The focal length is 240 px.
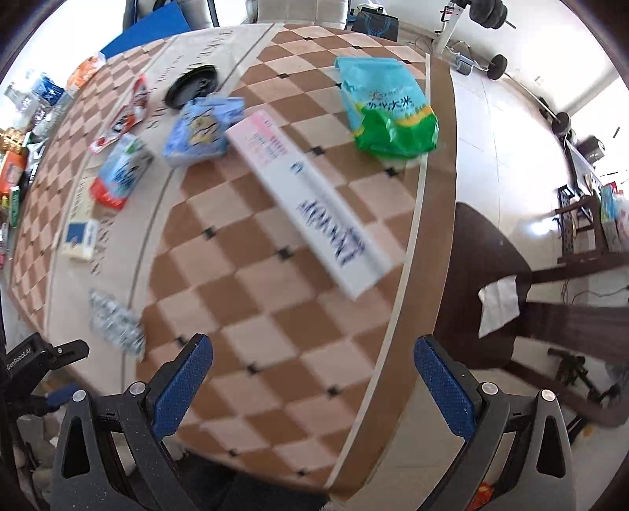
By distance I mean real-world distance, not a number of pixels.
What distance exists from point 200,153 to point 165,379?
0.893ft

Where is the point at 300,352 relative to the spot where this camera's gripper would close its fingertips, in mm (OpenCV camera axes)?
(-13, 51, 109)

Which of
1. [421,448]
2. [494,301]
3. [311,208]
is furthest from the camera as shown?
[421,448]

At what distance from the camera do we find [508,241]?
0.582 metres

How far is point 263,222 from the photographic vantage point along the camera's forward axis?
25.1 centimetres

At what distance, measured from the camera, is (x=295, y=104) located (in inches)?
10.73

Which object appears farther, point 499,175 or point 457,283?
point 499,175

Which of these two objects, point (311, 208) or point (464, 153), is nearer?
point (311, 208)

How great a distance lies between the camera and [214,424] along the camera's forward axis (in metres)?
0.228

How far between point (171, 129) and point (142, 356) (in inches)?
12.99

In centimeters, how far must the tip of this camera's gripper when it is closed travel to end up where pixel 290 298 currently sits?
11.7

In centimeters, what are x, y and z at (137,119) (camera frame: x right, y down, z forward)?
(-31.7, -26.6, 28.8)

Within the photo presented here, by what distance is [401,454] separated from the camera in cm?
88.4

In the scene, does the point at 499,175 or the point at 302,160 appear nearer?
the point at 302,160

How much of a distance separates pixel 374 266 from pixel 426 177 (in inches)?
5.68

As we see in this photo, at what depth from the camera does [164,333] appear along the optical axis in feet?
0.781

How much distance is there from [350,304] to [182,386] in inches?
7.38

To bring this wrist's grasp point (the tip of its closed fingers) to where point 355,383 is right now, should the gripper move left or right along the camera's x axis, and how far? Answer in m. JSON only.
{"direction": "right", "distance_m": 0.044}

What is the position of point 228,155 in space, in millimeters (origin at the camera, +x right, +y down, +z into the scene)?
(-103, -136, 261)

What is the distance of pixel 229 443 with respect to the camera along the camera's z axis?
225mm

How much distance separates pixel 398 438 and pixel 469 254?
919mm

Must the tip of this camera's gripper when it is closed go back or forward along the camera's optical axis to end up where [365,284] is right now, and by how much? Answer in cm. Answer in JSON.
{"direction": "forward", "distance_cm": 8.1}

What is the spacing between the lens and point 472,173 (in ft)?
3.454

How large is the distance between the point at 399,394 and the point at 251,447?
186mm

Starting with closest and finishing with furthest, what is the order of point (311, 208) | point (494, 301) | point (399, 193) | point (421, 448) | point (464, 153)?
1. point (311, 208)
2. point (399, 193)
3. point (494, 301)
4. point (421, 448)
5. point (464, 153)

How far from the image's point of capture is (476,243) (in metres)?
0.576

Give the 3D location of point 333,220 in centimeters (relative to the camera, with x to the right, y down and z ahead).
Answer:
(1.9, -4.2, 21.4)
